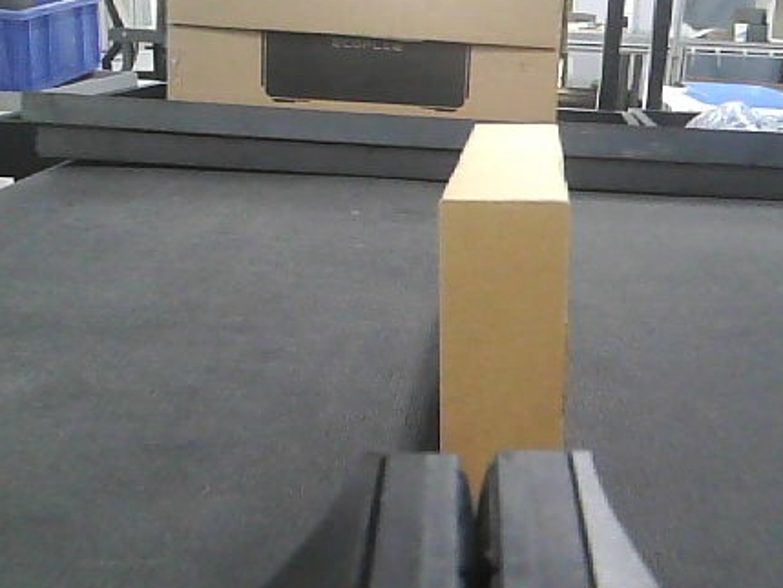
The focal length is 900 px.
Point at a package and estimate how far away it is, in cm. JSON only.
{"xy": [504, 296], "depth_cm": 36.5}
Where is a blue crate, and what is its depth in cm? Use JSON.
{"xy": [8, 37], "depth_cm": 158.9}
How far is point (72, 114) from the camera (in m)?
1.03
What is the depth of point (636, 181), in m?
1.06
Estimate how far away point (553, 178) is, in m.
0.39
